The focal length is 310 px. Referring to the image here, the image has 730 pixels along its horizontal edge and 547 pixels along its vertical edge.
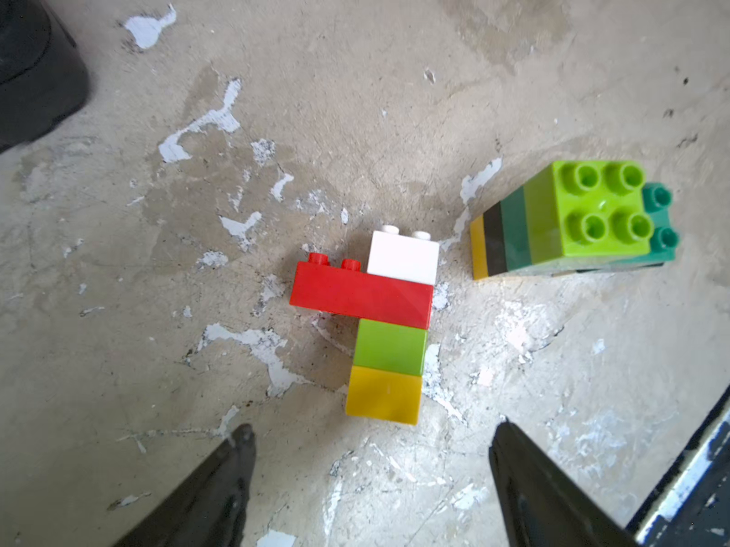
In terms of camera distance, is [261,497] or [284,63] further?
[284,63]

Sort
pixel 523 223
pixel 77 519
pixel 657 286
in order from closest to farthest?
pixel 523 223 → pixel 77 519 → pixel 657 286

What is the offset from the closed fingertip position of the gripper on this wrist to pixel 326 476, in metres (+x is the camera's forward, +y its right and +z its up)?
(0.063, -0.024, -0.048)

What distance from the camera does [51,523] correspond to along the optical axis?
153 millimetres

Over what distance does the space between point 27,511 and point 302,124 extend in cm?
22.4

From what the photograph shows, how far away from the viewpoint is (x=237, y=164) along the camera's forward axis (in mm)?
177

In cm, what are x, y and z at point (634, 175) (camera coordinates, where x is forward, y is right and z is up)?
(10.0, 9.3, 3.2)

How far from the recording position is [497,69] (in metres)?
0.191

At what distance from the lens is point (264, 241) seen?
17.3 centimetres

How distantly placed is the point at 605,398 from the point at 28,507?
297 mm

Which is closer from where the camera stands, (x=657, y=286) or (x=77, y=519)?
(x=77, y=519)

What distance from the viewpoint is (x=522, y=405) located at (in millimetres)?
167

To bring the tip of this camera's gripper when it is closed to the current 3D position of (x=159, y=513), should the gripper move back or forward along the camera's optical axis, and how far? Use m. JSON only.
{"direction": "back", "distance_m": 0.030}

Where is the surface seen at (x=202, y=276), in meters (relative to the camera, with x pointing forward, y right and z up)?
(0.169, -0.086, -0.001)

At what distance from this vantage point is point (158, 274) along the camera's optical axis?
16.9cm

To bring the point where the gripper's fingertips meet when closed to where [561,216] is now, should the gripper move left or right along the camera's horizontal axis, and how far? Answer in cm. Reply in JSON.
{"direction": "right", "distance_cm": 6.2}

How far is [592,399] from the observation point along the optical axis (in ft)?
0.552

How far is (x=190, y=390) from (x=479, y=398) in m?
0.152

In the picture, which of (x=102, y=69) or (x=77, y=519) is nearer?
(x=77, y=519)

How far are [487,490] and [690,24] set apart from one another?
12.64 inches

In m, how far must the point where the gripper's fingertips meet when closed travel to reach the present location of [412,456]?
0.080

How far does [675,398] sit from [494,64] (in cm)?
21.8

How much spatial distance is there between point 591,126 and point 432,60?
0.362ft

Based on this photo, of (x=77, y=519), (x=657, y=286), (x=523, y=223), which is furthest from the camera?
(x=657, y=286)

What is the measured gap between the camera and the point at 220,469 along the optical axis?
78mm

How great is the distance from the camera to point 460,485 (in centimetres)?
16.1

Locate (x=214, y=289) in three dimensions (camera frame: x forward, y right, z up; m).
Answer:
(0.169, -0.080, -0.008)
